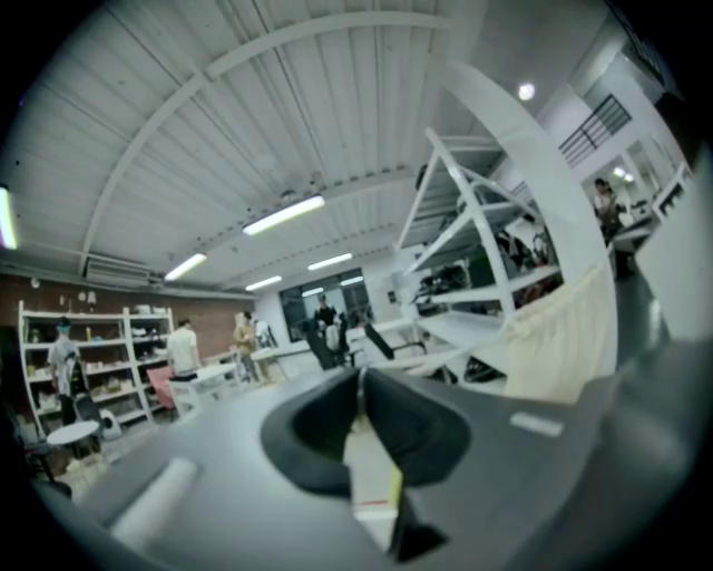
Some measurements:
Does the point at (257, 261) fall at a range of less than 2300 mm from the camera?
no

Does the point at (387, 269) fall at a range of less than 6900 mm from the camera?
yes

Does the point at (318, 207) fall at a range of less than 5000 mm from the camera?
yes

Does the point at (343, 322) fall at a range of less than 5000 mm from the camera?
yes

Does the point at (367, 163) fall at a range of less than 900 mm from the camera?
no

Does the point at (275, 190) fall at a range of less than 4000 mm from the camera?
yes

